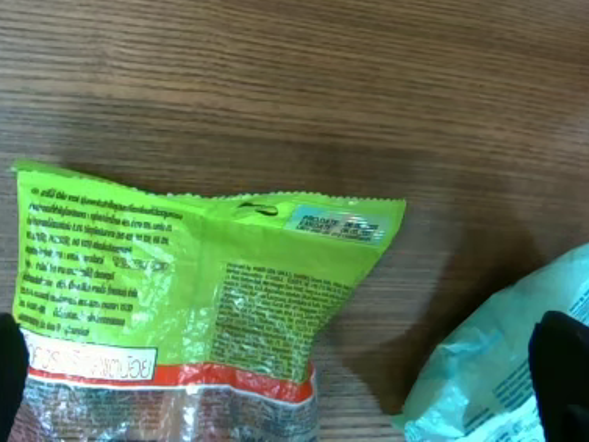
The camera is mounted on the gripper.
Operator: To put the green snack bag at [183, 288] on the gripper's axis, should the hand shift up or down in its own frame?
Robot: Down.
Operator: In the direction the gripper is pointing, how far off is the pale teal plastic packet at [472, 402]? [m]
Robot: ~0.076 m.
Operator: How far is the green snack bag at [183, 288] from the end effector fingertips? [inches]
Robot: ~3.6 in.
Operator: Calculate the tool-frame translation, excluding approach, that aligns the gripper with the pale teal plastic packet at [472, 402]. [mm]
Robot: Right: 82 mm; down: 113 mm.
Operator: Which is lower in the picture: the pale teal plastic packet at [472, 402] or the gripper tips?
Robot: The pale teal plastic packet at [472, 402].
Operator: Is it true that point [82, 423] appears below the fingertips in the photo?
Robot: Yes.
